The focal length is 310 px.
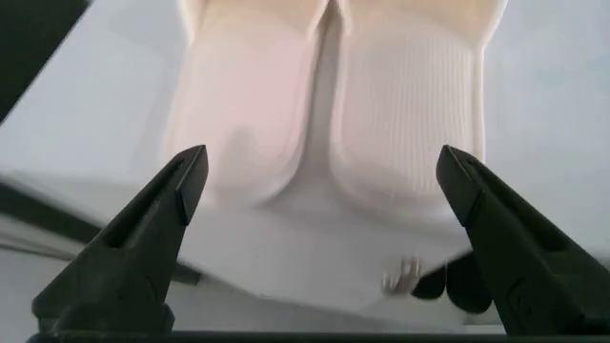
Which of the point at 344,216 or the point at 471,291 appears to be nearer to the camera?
the point at 344,216

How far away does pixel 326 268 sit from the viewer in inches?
11.18

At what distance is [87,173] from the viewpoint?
0.24 meters

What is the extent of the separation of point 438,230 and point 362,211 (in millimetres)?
50

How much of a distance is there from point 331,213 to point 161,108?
0.17m

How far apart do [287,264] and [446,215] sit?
149 mm

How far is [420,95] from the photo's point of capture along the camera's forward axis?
0.23m

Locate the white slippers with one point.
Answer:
(242,113)

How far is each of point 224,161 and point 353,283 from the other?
0.19m

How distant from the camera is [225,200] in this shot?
0.21 metres

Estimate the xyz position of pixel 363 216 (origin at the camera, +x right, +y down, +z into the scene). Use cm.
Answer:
(4.0, 3.0, 20.6)

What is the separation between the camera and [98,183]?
0.777ft

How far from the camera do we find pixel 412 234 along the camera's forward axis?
0.20 meters

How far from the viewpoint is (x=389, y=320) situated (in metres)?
0.79

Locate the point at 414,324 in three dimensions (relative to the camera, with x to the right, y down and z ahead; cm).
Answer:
(27.6, 38.4, 77.2)

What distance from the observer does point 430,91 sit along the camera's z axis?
22.5 cm
